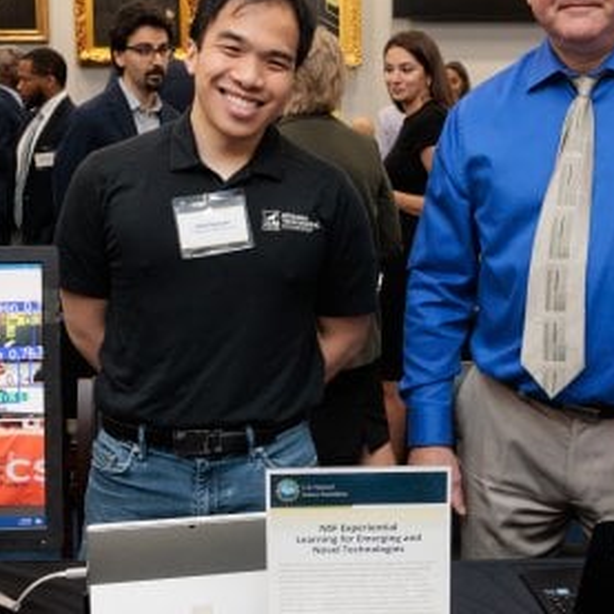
the man wearing glasses at (123, 94) distance to camera (feet): 10.9
